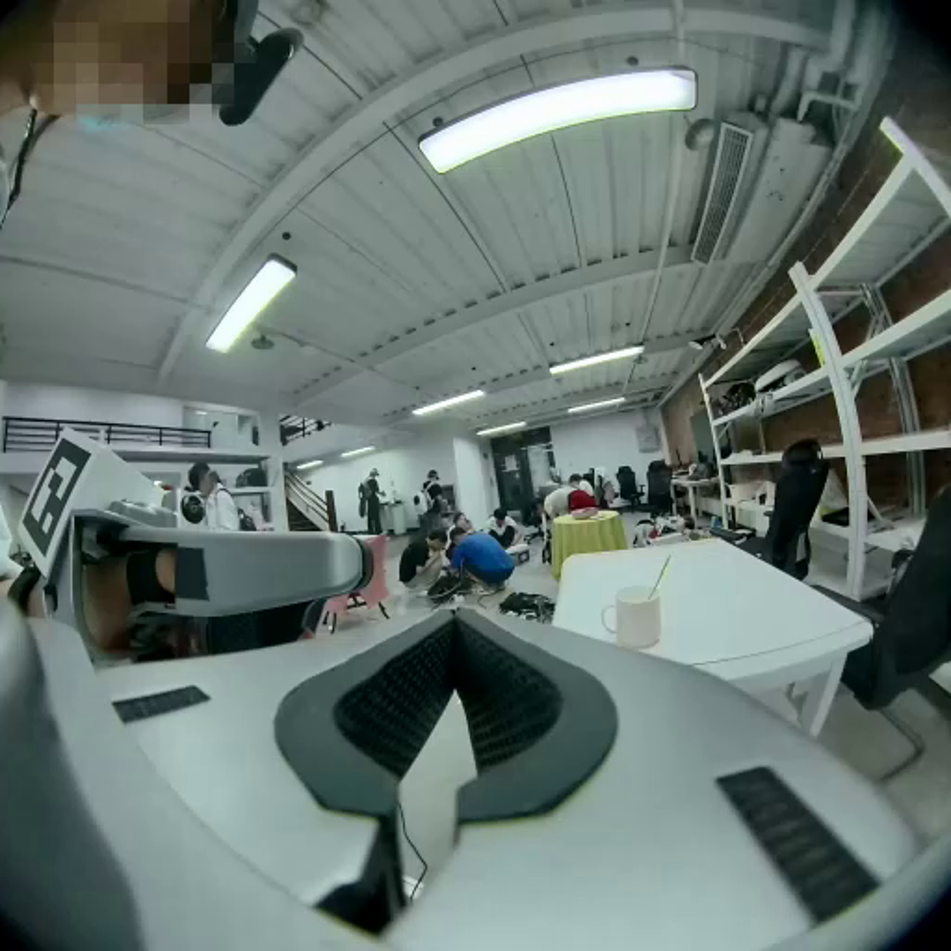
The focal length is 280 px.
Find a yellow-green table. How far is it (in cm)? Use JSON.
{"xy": [587, 534], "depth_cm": 224.4}
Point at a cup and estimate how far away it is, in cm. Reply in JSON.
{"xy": [634, 615], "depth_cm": 44.4}
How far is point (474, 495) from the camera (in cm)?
522.9
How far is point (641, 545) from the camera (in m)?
3.00
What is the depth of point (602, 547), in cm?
219.6
